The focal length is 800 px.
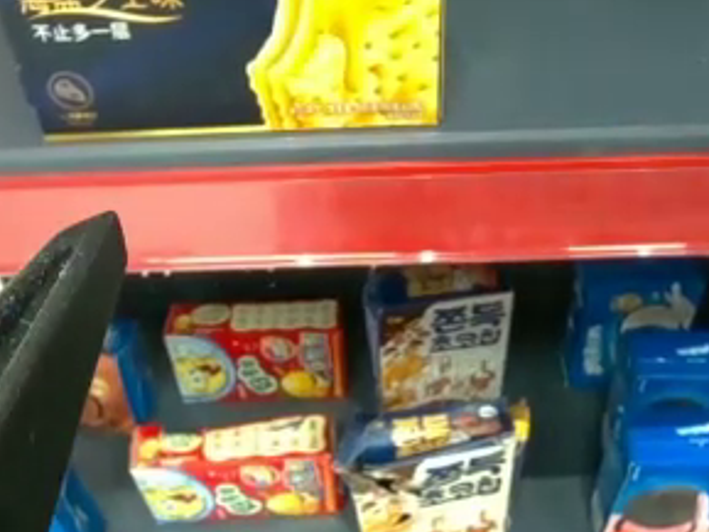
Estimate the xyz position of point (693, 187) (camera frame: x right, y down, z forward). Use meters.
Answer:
(0.144, -0.033, 0.339)

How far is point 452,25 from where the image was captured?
38.7cm

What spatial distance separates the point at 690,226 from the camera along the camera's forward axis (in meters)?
0.347

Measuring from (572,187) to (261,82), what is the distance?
0.137 metres

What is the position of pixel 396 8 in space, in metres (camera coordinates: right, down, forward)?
(0.016, -0.099, 0.313)

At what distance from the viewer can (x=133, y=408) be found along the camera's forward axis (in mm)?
672

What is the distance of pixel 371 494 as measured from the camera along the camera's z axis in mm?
532

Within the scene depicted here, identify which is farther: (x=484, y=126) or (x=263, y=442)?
(x=263, y=442)

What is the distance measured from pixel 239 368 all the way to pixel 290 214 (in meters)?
0.378

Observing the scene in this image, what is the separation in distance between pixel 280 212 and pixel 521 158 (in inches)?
4.09

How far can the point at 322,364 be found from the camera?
697 mm

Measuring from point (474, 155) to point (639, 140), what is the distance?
6.8 centimetres

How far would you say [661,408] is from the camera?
0.572 metres

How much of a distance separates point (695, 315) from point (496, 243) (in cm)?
39.7

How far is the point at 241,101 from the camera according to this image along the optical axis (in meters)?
0.338

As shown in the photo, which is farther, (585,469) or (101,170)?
(585,469)

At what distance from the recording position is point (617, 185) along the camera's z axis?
0.340 meters

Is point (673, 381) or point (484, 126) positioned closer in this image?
point (484, 126)

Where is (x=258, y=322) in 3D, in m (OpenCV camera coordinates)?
(-0.079, 0.048, 0.670)

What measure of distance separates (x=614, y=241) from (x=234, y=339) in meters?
0.396

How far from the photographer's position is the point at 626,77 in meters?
0.355
